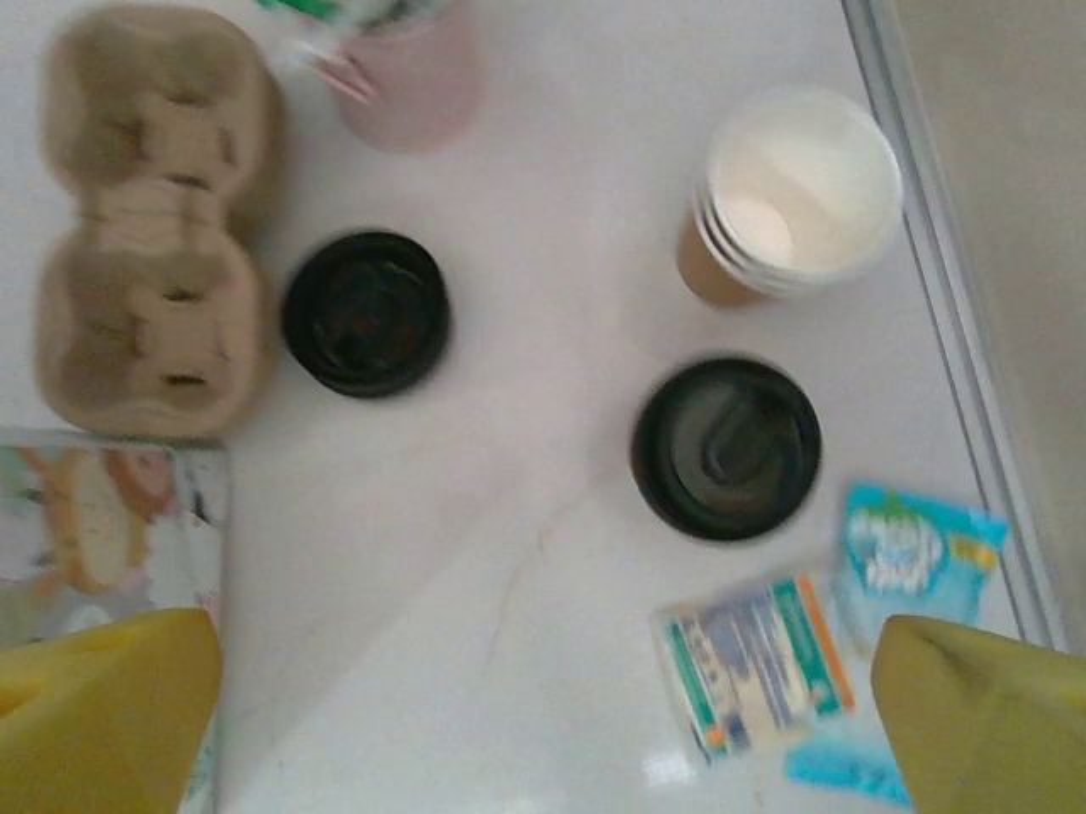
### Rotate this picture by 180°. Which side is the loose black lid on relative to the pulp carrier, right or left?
left

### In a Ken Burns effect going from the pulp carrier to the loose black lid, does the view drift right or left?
right

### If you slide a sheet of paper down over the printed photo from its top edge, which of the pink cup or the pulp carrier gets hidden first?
the pink cup

